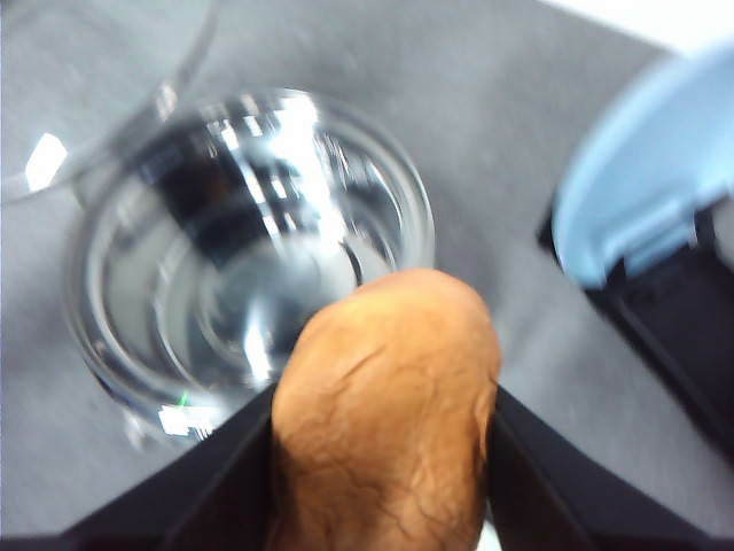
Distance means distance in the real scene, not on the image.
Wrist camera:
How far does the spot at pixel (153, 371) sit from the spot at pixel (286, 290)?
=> 13.5cm.
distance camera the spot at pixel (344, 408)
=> 9.3cm.
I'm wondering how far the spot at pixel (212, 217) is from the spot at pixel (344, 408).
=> 37.2cm.
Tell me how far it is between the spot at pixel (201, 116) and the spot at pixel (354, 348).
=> 33.4cm.
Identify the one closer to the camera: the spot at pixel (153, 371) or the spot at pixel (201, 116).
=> The spot at pixel (153, 371).
